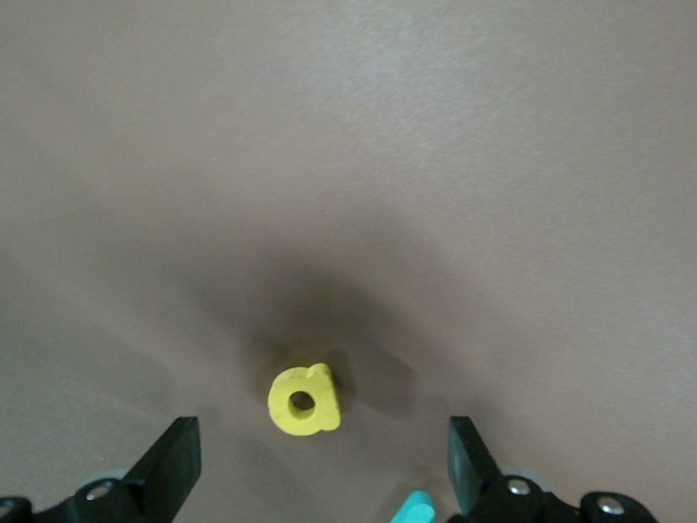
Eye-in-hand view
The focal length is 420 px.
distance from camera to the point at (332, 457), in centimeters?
Roughly 16.2 centimeters
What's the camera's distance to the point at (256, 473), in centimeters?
Roughly 16.4 centimeters
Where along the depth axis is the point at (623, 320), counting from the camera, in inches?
Roughly 5.9 inches
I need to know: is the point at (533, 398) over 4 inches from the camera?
Yes
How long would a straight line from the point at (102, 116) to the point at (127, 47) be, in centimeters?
Roughly 2.3 centimeters
